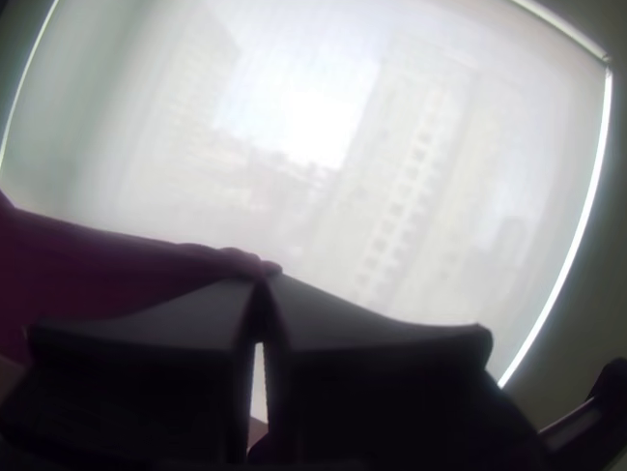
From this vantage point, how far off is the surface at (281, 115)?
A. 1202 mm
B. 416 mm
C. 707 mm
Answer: C
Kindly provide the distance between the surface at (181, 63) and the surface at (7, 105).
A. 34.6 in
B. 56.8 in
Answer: A
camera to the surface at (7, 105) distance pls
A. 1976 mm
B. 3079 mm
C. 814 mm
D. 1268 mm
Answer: C
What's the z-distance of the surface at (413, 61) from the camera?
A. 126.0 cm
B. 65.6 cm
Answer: B
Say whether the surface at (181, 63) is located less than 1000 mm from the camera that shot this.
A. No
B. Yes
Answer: B
